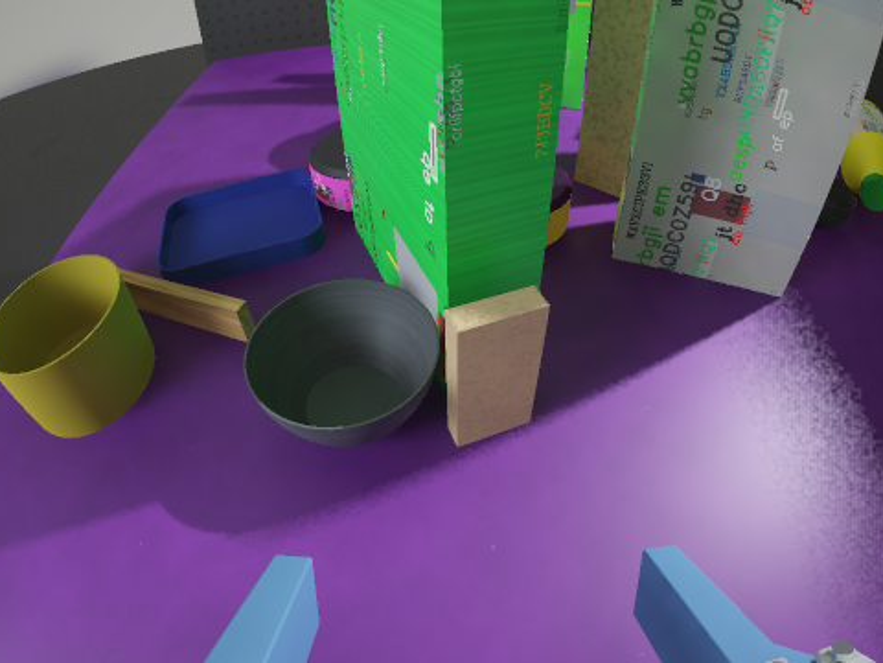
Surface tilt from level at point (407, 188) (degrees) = 90
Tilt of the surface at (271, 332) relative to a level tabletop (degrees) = 76
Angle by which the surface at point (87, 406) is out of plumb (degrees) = 3
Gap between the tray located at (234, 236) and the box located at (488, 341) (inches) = 6.1
